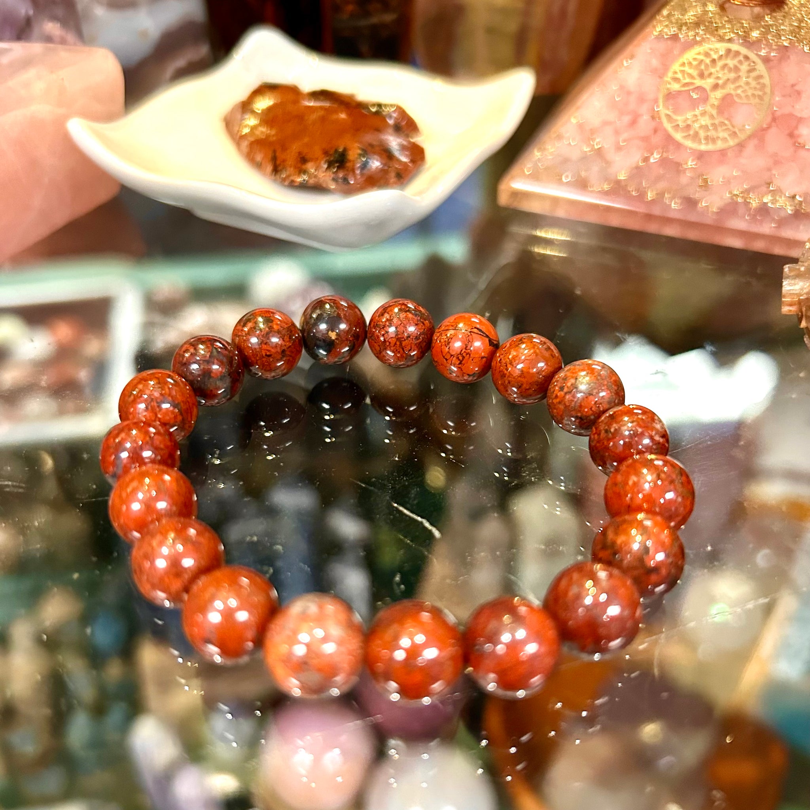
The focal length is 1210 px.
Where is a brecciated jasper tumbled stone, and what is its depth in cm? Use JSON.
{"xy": [326, 139], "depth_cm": 19.1}
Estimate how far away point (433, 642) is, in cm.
13.6
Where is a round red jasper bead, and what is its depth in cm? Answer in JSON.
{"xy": [510, 646], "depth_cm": 13.6}
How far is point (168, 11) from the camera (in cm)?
22.1
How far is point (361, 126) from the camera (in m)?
0.194
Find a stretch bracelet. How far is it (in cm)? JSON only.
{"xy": [400, 628], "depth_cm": 13.7}
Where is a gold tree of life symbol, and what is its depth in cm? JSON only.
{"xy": [716, 86], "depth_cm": 19.4}
